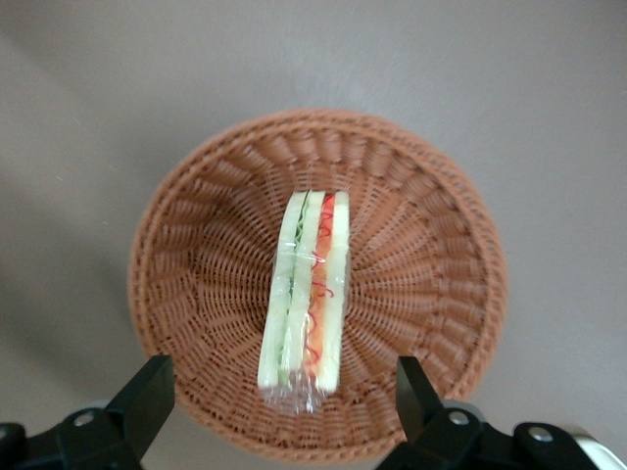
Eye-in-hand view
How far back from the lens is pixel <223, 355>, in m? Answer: about 0.354 meters
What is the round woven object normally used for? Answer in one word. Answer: Holding
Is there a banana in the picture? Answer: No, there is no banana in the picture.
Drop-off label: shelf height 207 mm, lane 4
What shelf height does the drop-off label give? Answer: The label gives a shelf height of 207 mm.
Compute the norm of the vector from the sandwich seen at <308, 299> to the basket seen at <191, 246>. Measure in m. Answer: about 0.134 meters
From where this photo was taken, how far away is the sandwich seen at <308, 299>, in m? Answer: about 0.249 meters
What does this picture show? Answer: A sandwich in clear wrapping lies in a round reddish-brown wicker basket on a grey surface, with black gripper parts at the bottom edge.
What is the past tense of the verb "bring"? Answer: The past tense of "bring" is "brought".
